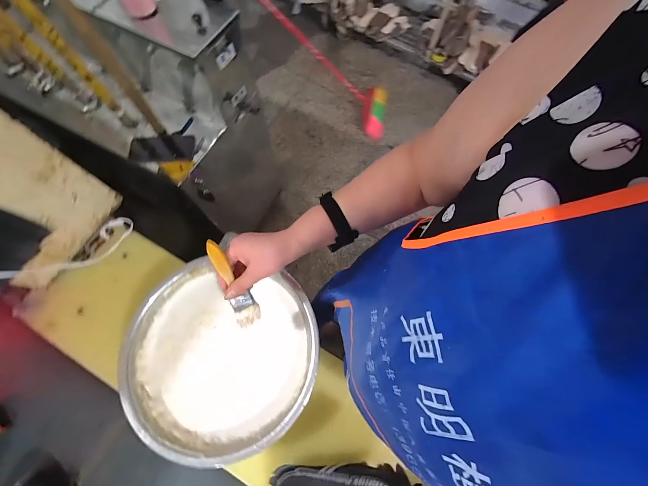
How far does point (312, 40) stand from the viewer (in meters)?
1.939

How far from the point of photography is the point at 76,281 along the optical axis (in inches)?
23.51

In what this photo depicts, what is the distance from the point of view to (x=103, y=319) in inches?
22.79

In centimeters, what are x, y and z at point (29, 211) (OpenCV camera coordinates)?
(-54.9, -5.9, 51.0)

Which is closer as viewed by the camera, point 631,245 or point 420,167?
point 631,245

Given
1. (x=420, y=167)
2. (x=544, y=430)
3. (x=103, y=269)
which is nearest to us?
(x=544, y=430)

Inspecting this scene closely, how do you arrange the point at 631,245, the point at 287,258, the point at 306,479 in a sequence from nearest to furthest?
the point at 631,245 < the point at 287,258 < the point at 306,479

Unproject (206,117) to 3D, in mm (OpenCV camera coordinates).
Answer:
(-362, -383, 841)

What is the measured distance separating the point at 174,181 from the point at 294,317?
21.21 inches

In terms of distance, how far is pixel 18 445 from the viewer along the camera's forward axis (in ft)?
1.779

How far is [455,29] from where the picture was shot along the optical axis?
1619mm

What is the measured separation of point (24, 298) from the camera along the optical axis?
0.595 meters

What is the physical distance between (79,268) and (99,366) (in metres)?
0.214

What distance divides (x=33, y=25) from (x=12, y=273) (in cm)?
52.0

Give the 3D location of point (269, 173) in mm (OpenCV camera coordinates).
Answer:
(-325, -412, 1629)

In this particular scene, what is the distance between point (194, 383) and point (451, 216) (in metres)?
0.518

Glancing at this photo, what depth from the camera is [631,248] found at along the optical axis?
0.402 feet

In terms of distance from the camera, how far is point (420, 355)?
0.216 m

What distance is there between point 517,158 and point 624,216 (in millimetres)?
61

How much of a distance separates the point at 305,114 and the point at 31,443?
72.27 inches

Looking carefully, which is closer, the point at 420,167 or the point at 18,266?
the point at 420,167

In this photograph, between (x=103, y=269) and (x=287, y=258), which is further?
(x=103, y=269)

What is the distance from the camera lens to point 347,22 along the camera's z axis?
6.437 feet
